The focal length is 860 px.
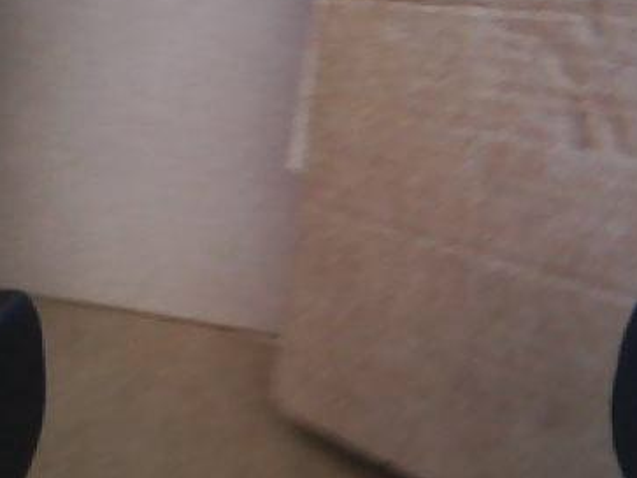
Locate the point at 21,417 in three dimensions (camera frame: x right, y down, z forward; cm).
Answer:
(-3.9, 2.3, 11.8)

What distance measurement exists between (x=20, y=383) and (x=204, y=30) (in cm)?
16.9

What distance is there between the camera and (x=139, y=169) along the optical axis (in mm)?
271

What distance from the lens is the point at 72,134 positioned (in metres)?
0.271

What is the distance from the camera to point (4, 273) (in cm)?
28.0

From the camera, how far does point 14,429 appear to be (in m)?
0.116

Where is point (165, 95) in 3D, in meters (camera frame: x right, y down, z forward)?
(-0.048, -0.045, 0.269)

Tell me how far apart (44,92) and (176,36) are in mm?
45

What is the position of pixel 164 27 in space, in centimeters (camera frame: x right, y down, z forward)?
(-4.8, -6.6, 26.5)

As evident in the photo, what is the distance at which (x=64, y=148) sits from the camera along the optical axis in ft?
0.893

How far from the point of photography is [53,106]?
271 millimetres

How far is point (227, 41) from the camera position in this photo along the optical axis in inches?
10.37

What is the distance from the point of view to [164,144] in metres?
0.272

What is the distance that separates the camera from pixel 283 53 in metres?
0.262
